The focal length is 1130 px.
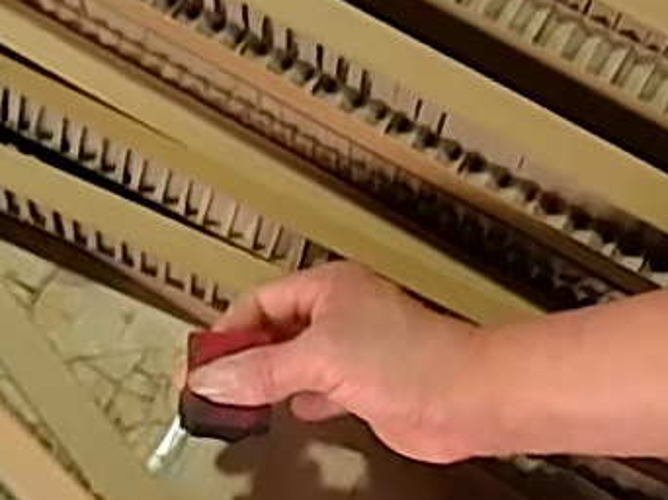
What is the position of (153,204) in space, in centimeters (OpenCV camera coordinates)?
(-9.3, -2.4, 57.8)

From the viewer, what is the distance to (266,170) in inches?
22.75

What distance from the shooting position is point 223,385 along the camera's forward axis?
1.583 ft

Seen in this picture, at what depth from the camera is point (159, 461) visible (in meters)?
0.575

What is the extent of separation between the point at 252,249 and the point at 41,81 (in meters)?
0.143

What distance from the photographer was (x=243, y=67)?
52.9 centimetres

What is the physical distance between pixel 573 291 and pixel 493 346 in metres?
0.122

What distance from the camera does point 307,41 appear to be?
0.506 meters

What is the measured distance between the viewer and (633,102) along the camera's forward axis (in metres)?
0.502

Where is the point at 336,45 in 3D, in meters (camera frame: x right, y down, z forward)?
(0.001, -0.091, 0.500)

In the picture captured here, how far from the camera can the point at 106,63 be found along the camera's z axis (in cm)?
59.7

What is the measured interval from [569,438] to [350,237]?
0.535 ft

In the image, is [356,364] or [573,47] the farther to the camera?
[573,47]

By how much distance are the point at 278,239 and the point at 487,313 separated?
0.363 ft

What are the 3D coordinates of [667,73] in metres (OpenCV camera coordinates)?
(0.150, -0.080, 0.505)

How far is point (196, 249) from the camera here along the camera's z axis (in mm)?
566

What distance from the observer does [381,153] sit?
0.530m

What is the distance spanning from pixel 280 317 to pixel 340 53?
121mm

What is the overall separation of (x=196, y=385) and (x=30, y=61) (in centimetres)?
22.1
